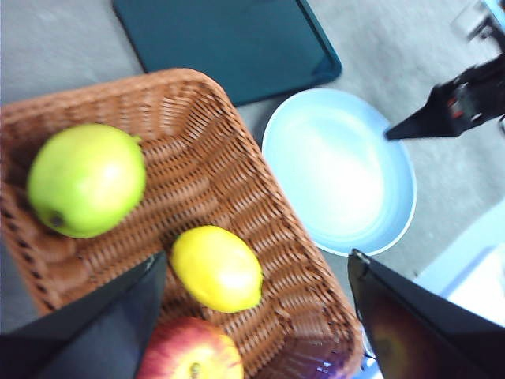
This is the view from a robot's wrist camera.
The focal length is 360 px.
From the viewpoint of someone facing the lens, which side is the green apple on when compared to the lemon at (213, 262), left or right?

right

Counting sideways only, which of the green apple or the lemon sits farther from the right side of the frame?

the green apple

